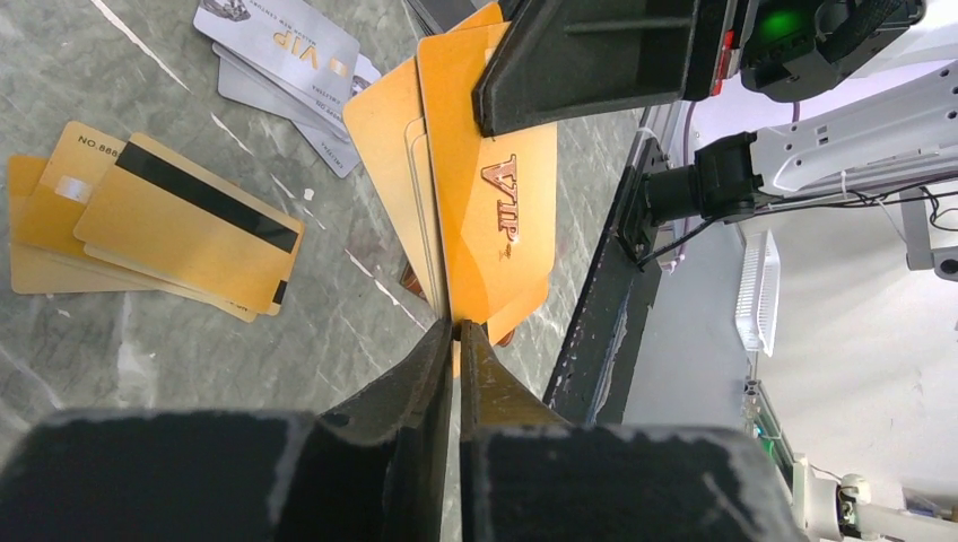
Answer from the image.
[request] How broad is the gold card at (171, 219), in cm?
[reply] The real width of the gold card at (171, 219) is roughly 5.5 centimeters.
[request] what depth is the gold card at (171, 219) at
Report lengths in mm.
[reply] The distance between the lens and the gold card at (171, 219) is 219 millimeters.
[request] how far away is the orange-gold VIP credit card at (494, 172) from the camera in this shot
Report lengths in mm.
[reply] The orange-gold VIP credit card at (494, 172) is at a depth of 138 millimeters.
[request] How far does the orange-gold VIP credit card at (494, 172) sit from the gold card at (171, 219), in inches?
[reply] The gold card at (171, 219) and the orange-gold VIP credit card at (494, 172) sit about 6.5 inches from each other.
